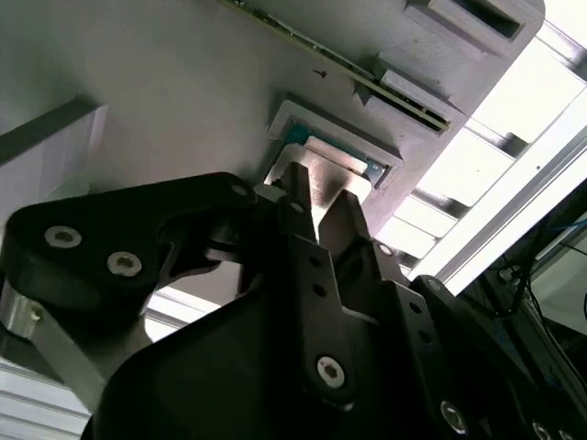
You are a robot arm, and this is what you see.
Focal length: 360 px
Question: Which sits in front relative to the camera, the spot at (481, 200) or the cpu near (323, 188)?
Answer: The cpu near (323, 188), I think.

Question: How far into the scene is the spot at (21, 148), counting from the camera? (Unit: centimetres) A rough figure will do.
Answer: 12 centimetres from the camera.

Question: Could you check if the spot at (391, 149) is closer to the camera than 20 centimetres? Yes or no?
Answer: yes

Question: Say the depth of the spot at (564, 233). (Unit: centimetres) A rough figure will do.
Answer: 89 centimetres.

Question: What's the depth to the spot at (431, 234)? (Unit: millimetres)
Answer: 198 millimetres from the camera.

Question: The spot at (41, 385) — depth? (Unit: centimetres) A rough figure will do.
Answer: It's about 29 centimetres away.

